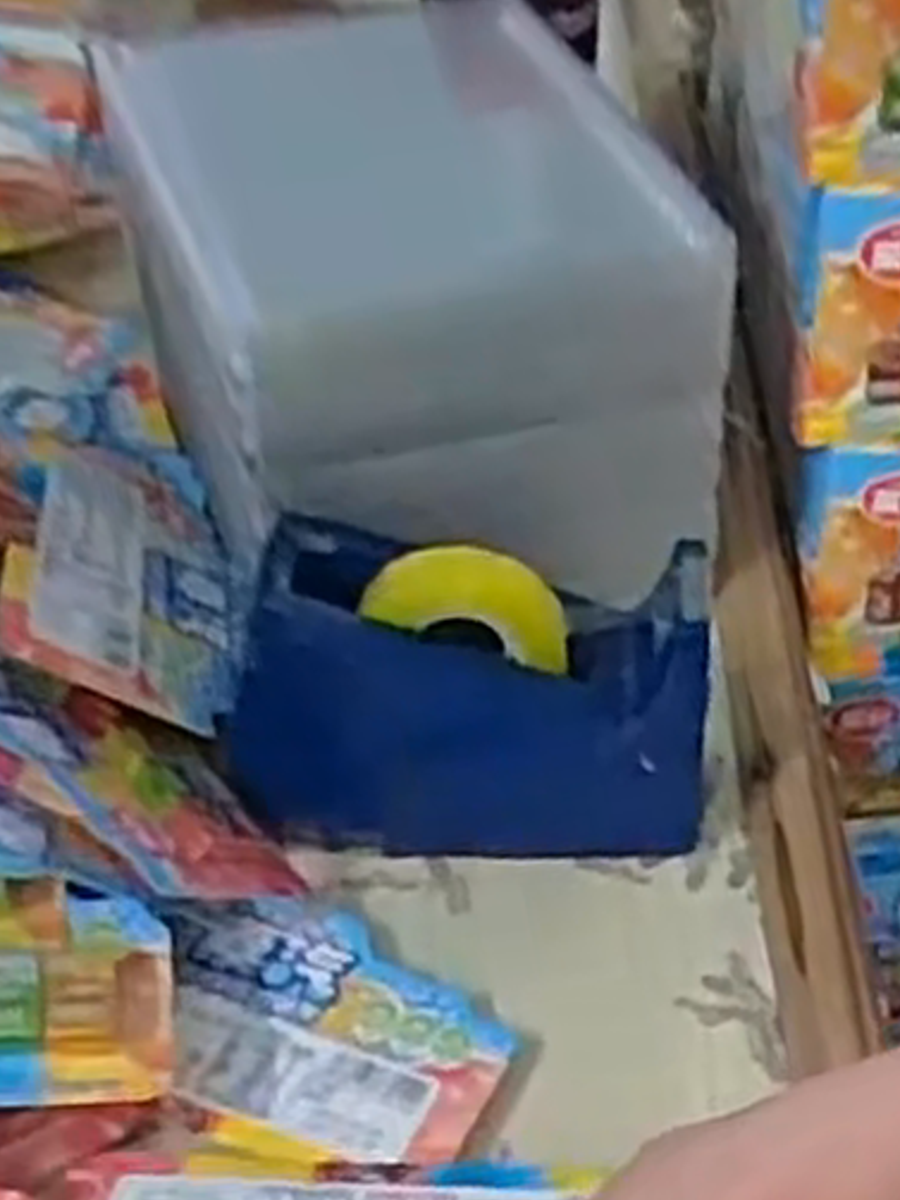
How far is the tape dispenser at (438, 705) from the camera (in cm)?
51.8
